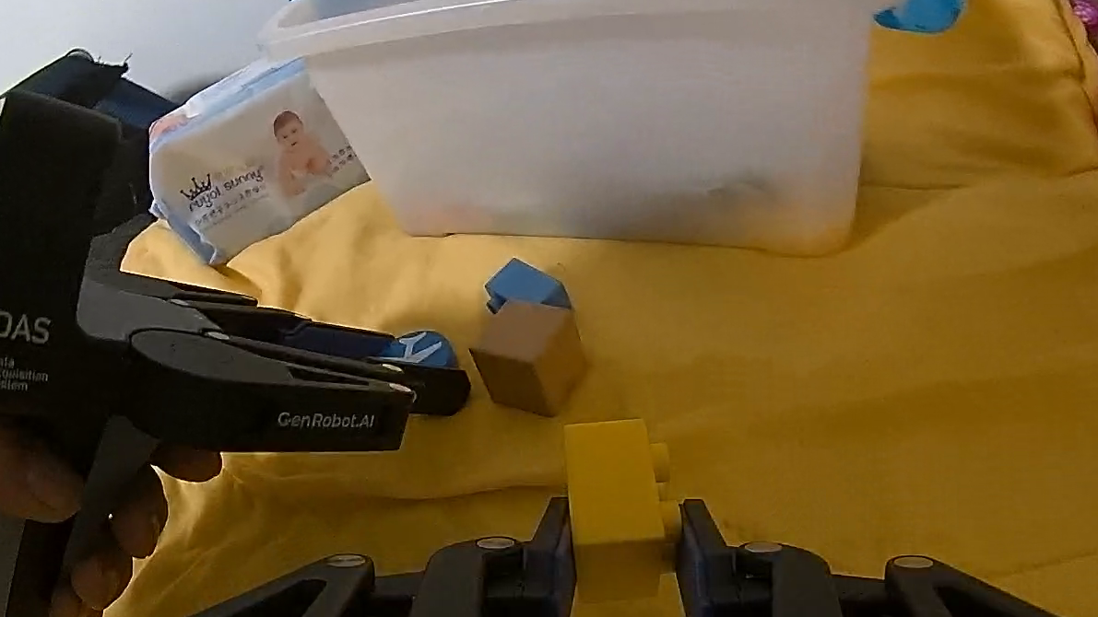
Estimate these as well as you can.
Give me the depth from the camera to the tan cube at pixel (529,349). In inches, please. 9.5 in.
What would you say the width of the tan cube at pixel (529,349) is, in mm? 42 mm.
